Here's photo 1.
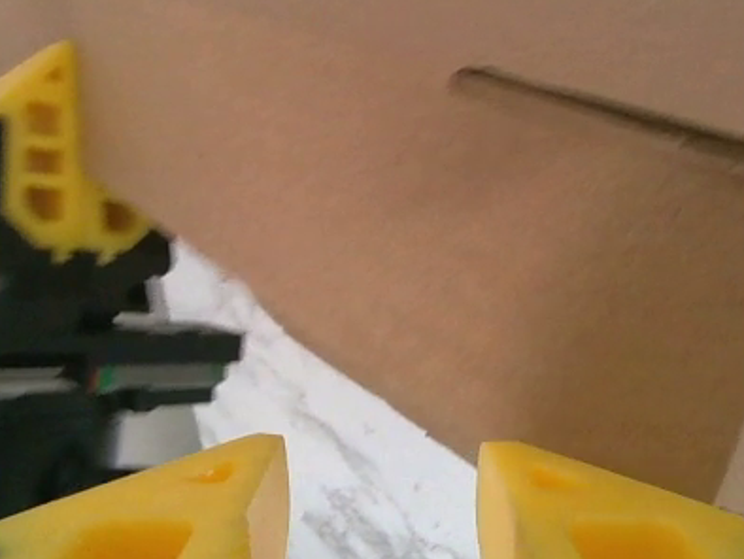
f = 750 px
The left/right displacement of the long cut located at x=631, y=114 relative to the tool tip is 3.1 cm to the right.
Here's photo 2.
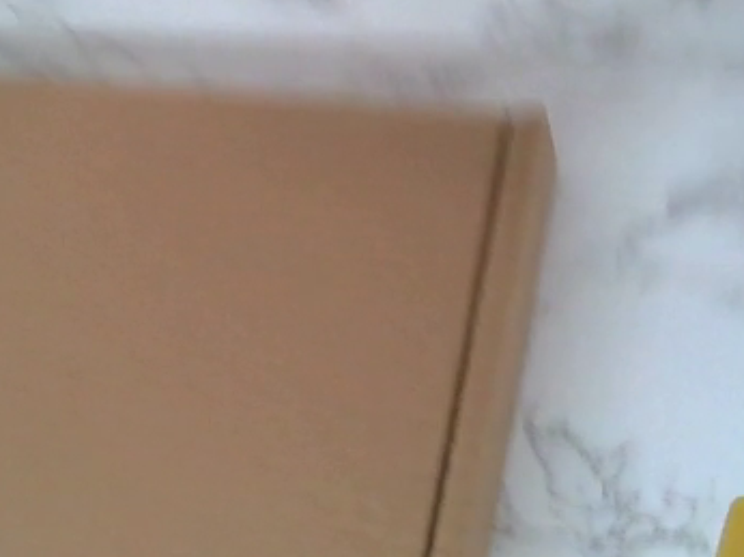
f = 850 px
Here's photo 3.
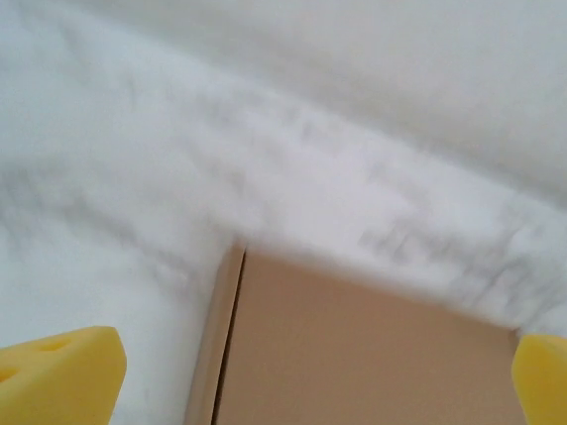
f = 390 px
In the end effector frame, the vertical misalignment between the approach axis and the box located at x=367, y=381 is 15.5 cm down.
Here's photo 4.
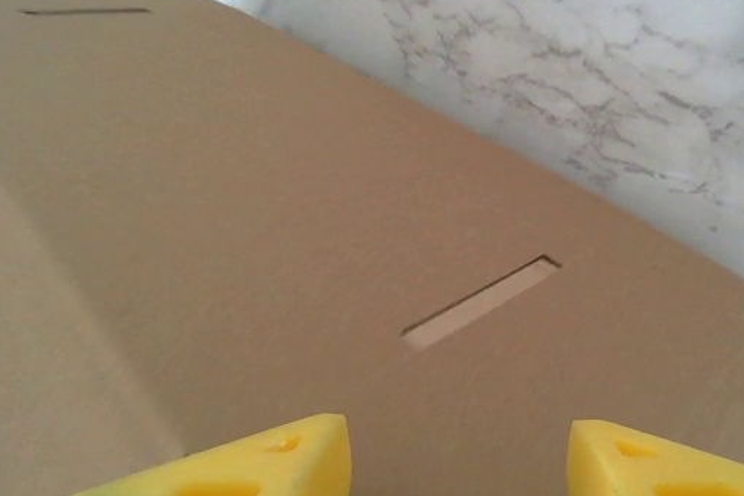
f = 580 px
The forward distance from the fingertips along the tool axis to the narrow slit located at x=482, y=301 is 6.6 cm.
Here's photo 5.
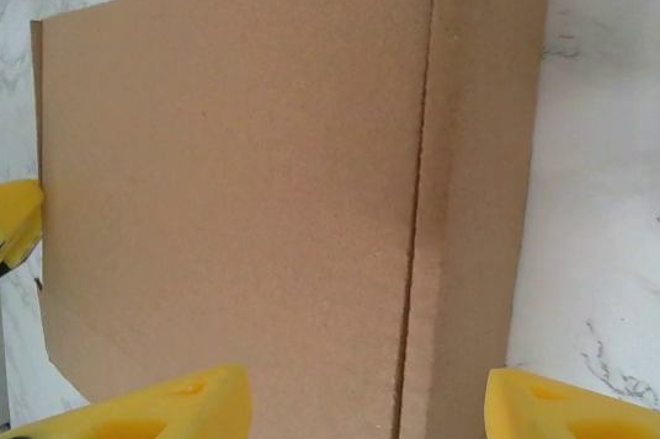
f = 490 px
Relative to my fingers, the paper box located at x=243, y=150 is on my left.
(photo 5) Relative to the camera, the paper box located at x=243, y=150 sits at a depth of 15.4 cm.
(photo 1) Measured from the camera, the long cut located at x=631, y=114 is 9.4 cm away.
